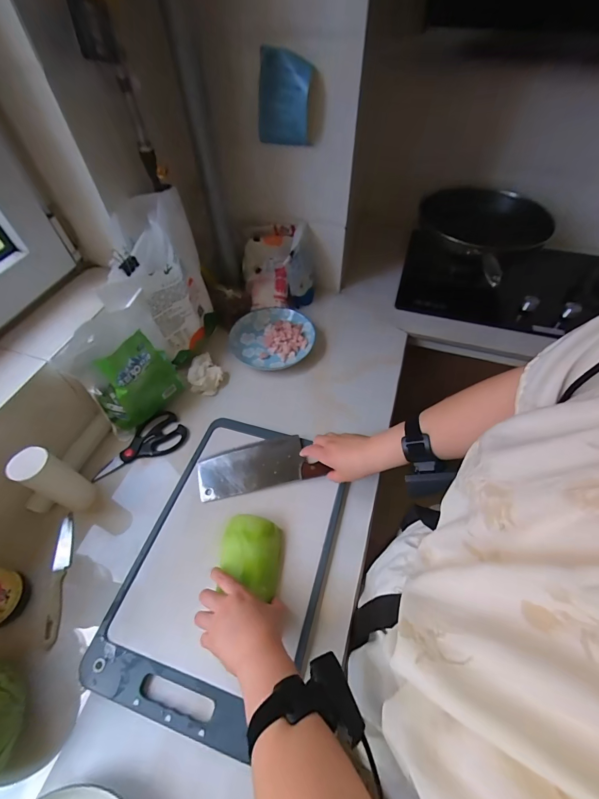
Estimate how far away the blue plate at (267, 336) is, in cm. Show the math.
Edge pixels: (228, 339), (315, 339)
Real size parallel to the image plane: about 20.7 cm
Apparent size = 315 - 228 = 87 px
Focal length: about 340 px
Depth = focal length * real size / apparent size = 340 * 20.7 / 87 = 80.9 cm
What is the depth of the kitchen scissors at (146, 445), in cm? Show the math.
Edge pixels: (93, 482), (181, 423)
Real size parallel to the image plane: about 20.1 cm
Apparent size = sqrt((181 - 93)^2 + (482 - 423)^2) = 106 px
Depth = focal length * real size / apparent size = 340 * 20.1 / 106 = 64.5 cm
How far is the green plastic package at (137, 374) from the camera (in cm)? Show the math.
Edge pixels: (99, 404), (167, 357)
Real size parallel to the image plane: about 15.6 cm
Apparent size = sqrt((167 - 99)^2 + (404 - 357)^2) = 83 px
Depth = focal length * real size / apparent size = 340 * 15.6 / 83 = 63.9 cm
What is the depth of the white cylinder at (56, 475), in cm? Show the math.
Edge pixels: (12, 457), (94, 502)
Real size parallel to the image plane: about 14.5 cm
Apparent size = sqrt((94 - 12)^2 + (502 - 457)^2) = 94 px
Depth = focal length * real size / apparent size = 340 * 14.5 / 94 = 52.4 cm
